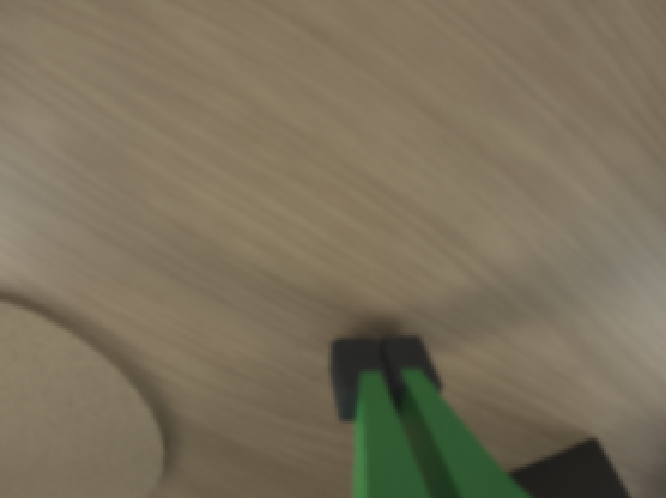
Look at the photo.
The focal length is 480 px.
**Question:** What is the depth value of the point at column 185, row 384? [centimeters]
**Answer:** 11.5 cm

**Question:** Report the point-to-point distance between the point at column 156, row 472 and the point at column 89, row 228. [centimeters]
**Answer:** 7.7 cm

**Question:** Need the closer of the point at column 156, row 472 and the point at column 65, row 254 to the camera.
**Answer:** The point at column 65, row 254

**Question:** I need to know if the point at column 3, row 293 is closer than 4 cm to the camera. (yes/no)
**Answer:** No

